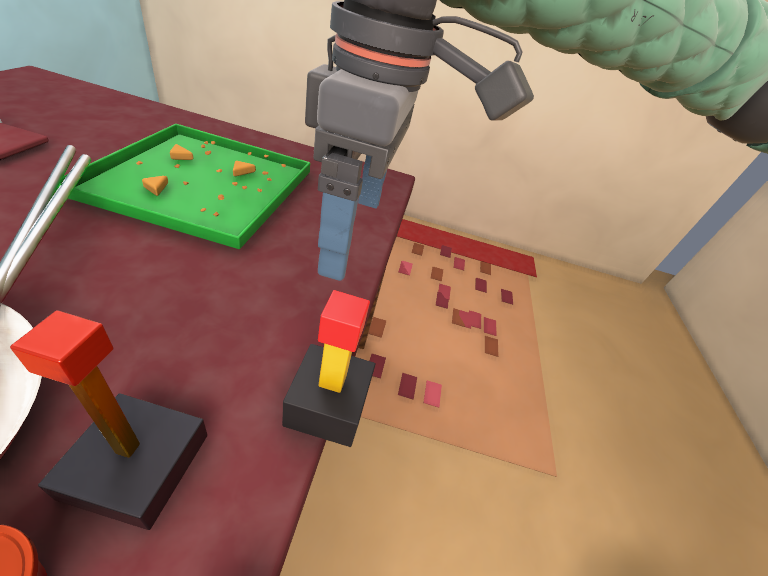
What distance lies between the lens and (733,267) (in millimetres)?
1846

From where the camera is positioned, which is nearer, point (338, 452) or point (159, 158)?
point (159, 158)

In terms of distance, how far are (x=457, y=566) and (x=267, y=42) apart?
2.307 metres

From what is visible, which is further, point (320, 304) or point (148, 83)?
point (148, 83)

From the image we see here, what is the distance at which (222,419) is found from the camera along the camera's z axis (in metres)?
0.446

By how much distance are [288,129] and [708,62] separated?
2.090 meters

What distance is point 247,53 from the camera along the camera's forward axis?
6.229 ft

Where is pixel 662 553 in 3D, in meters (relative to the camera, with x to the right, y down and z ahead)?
(0.858, 0.818, 1.129)

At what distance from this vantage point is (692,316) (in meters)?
2.005

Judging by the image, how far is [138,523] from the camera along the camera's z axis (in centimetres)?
34.3

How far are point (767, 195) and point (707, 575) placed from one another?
172.2 cm

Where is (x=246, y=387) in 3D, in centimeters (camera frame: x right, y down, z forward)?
(-18.1, 13.1, 48.3)

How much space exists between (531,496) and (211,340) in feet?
3.738

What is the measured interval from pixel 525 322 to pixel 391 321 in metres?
0.677

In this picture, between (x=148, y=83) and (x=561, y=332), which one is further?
(x=148, y=83)

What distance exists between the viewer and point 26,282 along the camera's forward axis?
53.4 centimetres

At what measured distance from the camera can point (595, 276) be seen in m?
2.222

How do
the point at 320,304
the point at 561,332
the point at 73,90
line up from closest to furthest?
the point at 320,304 < the point at 73,90 < the point at 561,332

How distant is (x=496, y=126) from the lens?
6.145ft

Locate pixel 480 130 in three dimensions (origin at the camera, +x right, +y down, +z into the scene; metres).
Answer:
(0.500, -0.817, 1.901)

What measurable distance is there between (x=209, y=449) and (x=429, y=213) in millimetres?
2011

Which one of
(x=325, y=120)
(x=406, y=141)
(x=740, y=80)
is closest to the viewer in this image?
(x=325, y=120)

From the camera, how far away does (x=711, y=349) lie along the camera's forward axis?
183.3cm
